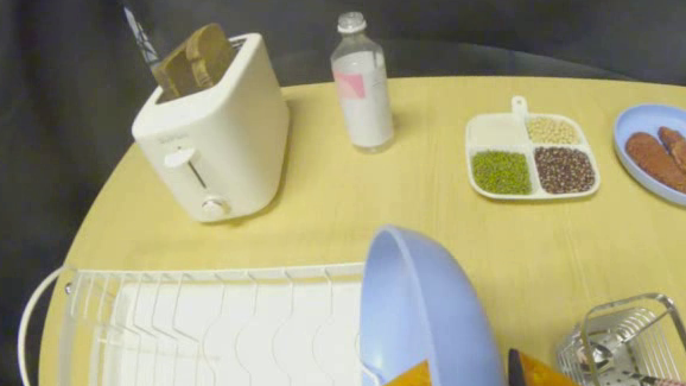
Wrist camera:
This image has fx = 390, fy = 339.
Determine the distance from the cream toaster located at (216, 133) to the small bottle located at (362, 84). [cm]
Answer: 17.9 cm
Which is the closer of the two, the spot at (594, 326) or the small bottle located at (362, 84)?
Answer: the spot at (594, 326)
Need to know if the spot at (467, 13) is further from the camera than the cream toaster located at (216, 133).
Answer: yes
the depth at the spot at (189, 214) in cm?
Answer: 46.2 cm
Estimate, in the real 3D scene, the distance from the spot at (317, 86) to the spot at (189, 214). [cm]
Answer: 36.4 cm
